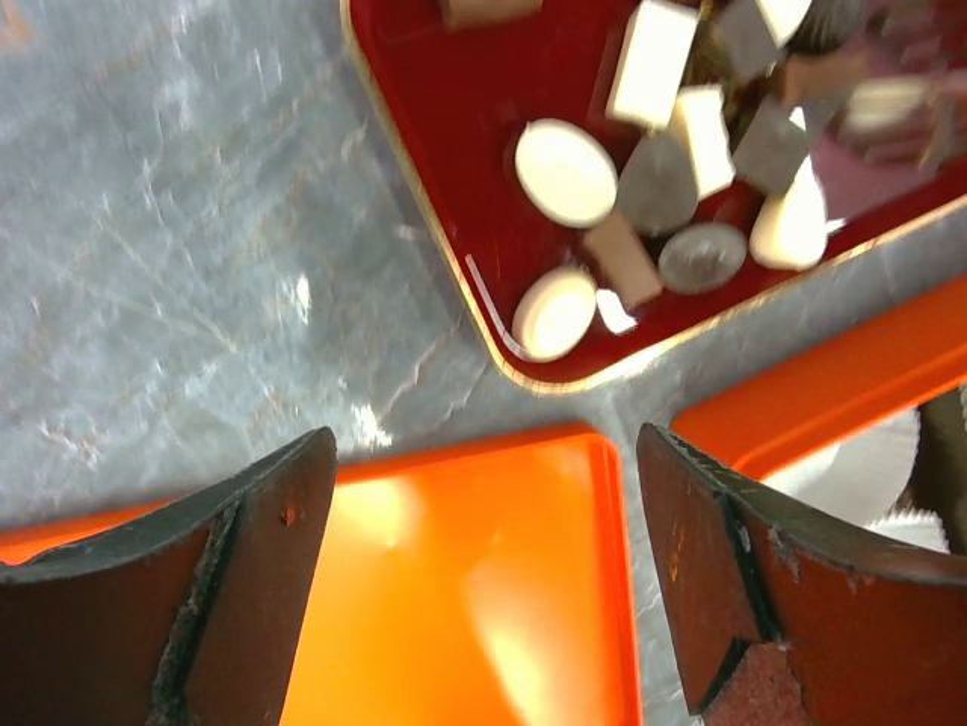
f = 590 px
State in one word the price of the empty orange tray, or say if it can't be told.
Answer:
Unknown
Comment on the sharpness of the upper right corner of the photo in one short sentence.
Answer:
The upper right corner looks blurry.
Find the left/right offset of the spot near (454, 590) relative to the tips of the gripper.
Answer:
Left by 0.6 inches
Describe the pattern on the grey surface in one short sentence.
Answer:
It has a marbled look with pale, irregular veins and blotches.
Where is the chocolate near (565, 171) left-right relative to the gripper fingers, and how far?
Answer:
Right by 1.1 inches
